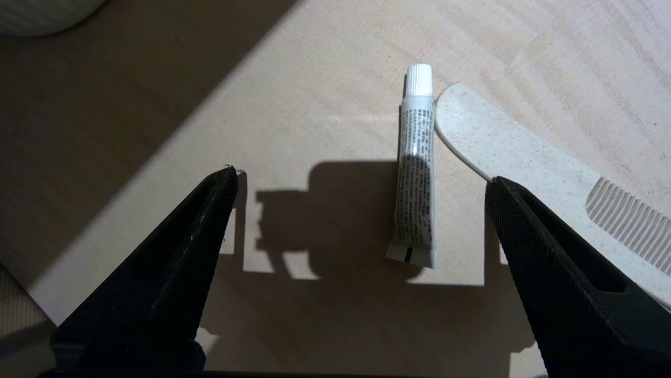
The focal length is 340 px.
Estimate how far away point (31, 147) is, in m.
0.137
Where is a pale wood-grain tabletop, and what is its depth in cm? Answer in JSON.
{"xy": [325, 78], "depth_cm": 12.9}
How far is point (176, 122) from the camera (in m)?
0.133
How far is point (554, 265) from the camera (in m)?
0.076
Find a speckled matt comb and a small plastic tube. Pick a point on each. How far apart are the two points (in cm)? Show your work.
Speckled matt comb: at (529, 162), depth: about 12.2 cm
Small plastic tube: at (416, 173), depth: about 11.9 cm
Gap in the image plane: about 4.2 cm
Depth gap = 12.2 - 11.9 = 0.3 cm
Straight-line distance = sqrt(gap in the image plane^2 + depth gap^2) = sqrt(4.2^2 + 0.3^2) = 4.2 cm
